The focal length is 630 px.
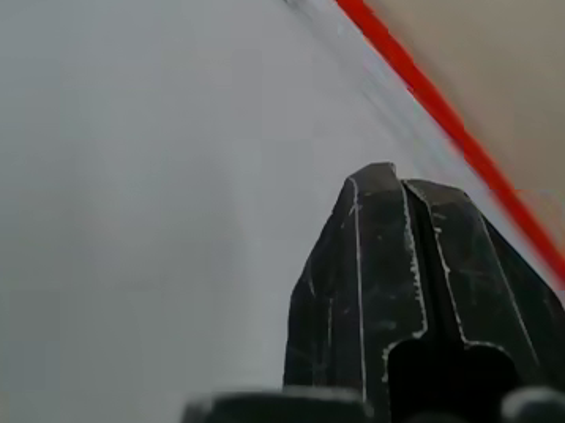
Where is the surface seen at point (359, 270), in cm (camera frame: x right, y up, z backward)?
(0.8, -0.6, -6.7)

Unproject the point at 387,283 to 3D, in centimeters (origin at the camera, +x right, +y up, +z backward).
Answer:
(1.1, -0.7, -6.5)

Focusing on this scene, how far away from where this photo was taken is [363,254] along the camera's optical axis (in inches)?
2.72

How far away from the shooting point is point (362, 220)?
74 mm

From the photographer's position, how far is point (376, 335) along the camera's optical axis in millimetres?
61

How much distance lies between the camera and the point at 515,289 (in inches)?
2.60

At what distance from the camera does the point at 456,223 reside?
0.238 feet

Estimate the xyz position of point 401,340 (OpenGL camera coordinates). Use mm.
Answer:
(12, -12, -60)

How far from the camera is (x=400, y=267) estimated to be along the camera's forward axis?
67 mm

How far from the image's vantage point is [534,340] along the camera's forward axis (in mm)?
61

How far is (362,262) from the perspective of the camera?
68mm

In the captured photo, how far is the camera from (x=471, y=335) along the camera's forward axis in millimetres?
61
